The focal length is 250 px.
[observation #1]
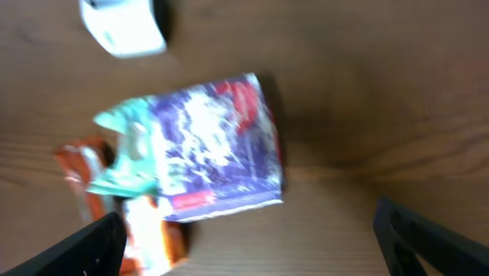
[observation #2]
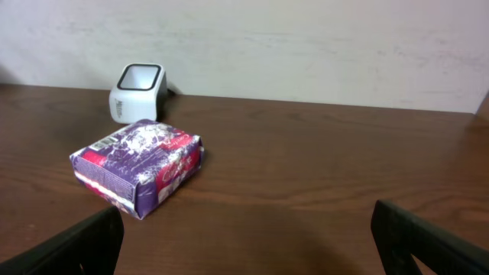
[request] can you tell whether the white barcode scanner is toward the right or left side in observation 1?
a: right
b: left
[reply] b
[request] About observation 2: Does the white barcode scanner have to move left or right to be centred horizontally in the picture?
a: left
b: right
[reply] b
